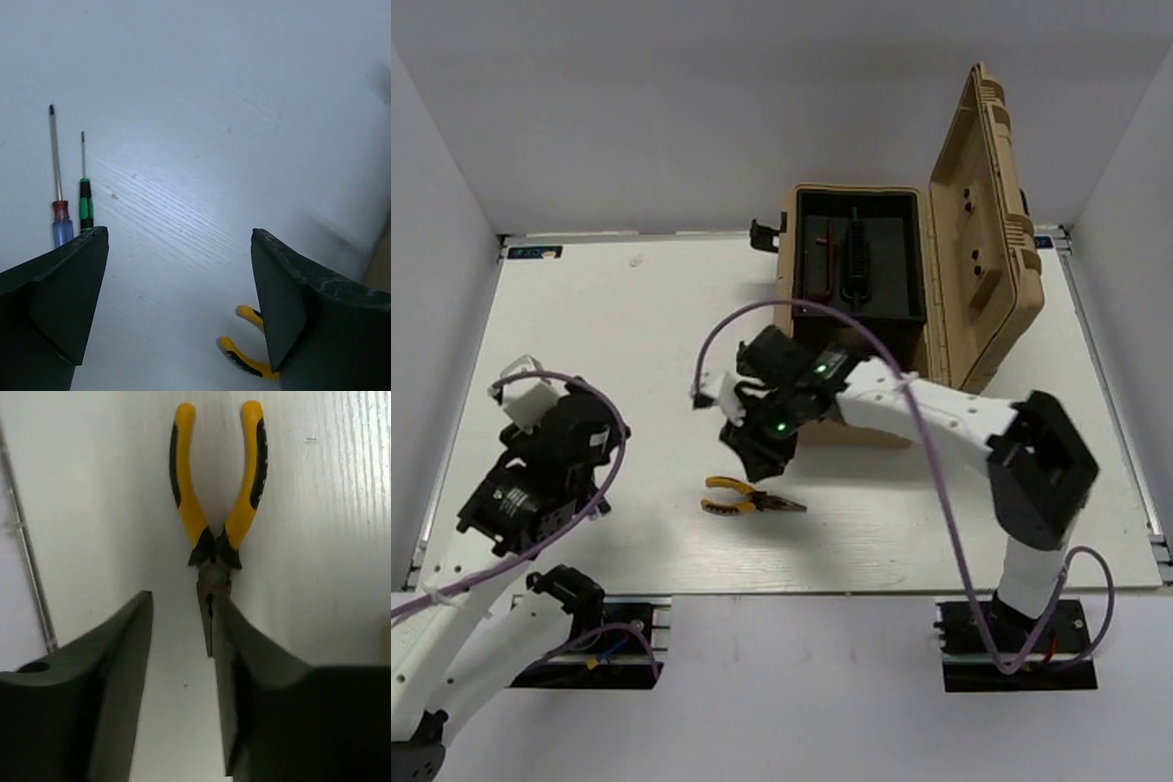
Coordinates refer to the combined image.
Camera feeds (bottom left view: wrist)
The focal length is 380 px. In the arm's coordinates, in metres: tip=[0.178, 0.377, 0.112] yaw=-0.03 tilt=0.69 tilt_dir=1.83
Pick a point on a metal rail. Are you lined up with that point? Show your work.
Metal rail: pixel (16, 514)
Where the gripper would land if lowered straight down: (220, 554)
Offset right in the image: about -0.152 m
Offset up in the image: about 0.018 m
Image right, in the arm's axes = (cos(yaw), sin(yaw)) = (cos(-0.03), sin(-0.03)) = (1.000, -0.030)
Image up, in the arm's axes = (-sin(yaw), cos(yaw)) = (0.030, 1.000)
Move = offset right * image right + offset up * image up = -0.152 * (1.000, -0.030) + 0.018 * (0.030, 1.000) = (-0.151, 0.023) m
Target = tip + move = (0.178, 0.377) + (-0.151, 0.023) = (0.027, 0.400) m
Distance to move = sqrt((-0.151)^2 + 0.023^2) = 0.153 m
Lined up (within 0.02 m)? 0.153 >= 0.02, so no
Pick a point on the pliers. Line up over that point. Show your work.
Pliers: pixel (184, 476)
Where the gripper would land if lowered straight down: (220, 554)
Offset right in the image: about -0.022 m
Offset up in the image: about 0.046 m
Image right, in the arm's axes = (cos(yaw), sin(yaw)) = (cos(-0.03), sin(-0.03)) = (1.000, -0.030)
Image up, in the arm's axes = (-sin(yaw), cos(yaw)) = (0.030, 1.000)
Move = offset right * image right + offset up * image up = -0.022 * (1.000, -0.030) + 0.046 * (0.030, 1.000) = (-0.021, 0.047) m
Target = tip + move = (0.178, 0.377) + (-0.021, 0.047) = (0.157, 0.424) m
Distance to move = sqrt((-0.021)^2 + 0.047^2) = 0.051 m
Lined up already (within 0.02 m)? 0.051 >= 0.02, so no
